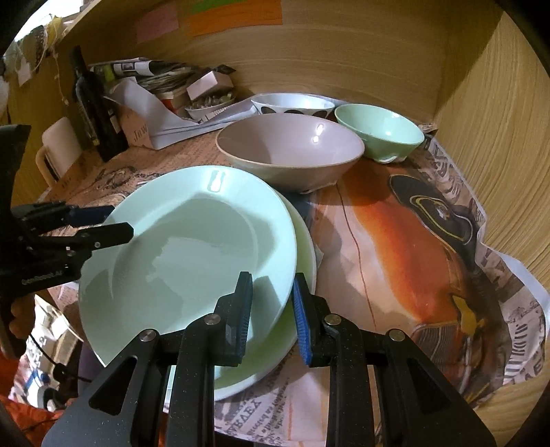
- Point to a mint plate.
- [186, 248]
- Point to a paper-covered table.
- [395, 241]
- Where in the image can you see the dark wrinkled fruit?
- no dark wrinkled fruit in view
- Next, the distance between the surface at [436, 227] and the big grey bowl seen at [289, 151]. (in millimeters) No need to be exact.
- approx. 209 mm
- Checking: how far is the surface at [362, 173] from the surface at [320, 145]? (in millimeters) No need to be exact.
- approx. 64 mm
